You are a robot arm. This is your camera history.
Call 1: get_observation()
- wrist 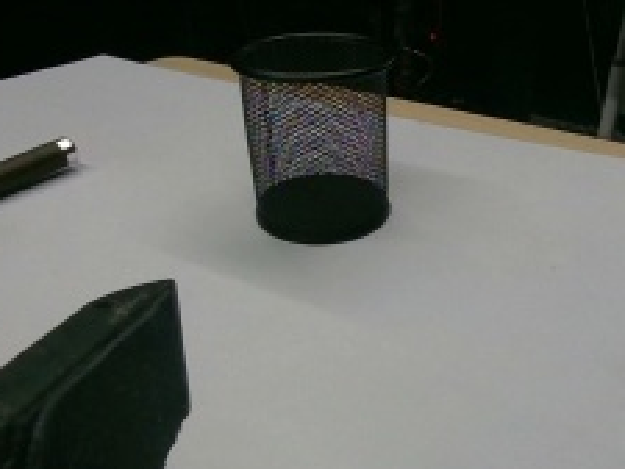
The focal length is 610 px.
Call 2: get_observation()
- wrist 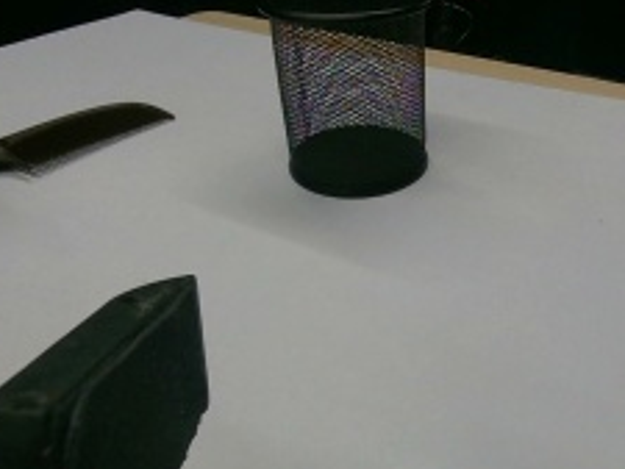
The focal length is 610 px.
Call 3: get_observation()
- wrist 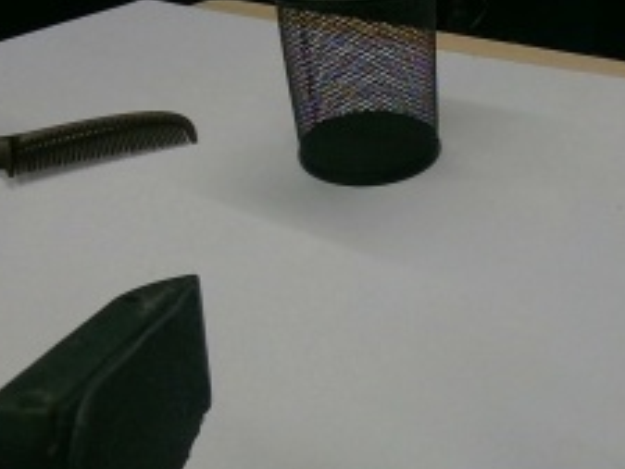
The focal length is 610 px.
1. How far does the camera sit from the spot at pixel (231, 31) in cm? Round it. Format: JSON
{"result_cm": 57}
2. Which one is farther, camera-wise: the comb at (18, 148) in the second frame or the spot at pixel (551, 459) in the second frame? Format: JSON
{"result": "comb at (18, 148) in the second frame"}
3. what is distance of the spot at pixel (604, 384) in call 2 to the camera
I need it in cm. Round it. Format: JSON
{"result_cm": 21}
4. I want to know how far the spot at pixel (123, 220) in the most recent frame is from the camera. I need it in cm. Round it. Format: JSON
{"result_cm": 33}
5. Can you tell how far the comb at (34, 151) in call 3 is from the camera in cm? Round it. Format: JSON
{"result_cm": 39}
